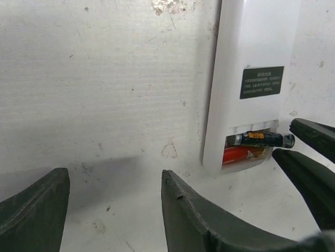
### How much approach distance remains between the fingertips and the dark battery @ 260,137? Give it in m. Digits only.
0.045

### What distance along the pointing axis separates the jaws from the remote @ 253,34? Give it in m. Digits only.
0.068

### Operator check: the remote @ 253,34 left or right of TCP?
right

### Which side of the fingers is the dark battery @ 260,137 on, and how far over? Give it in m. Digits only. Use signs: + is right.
+0.091

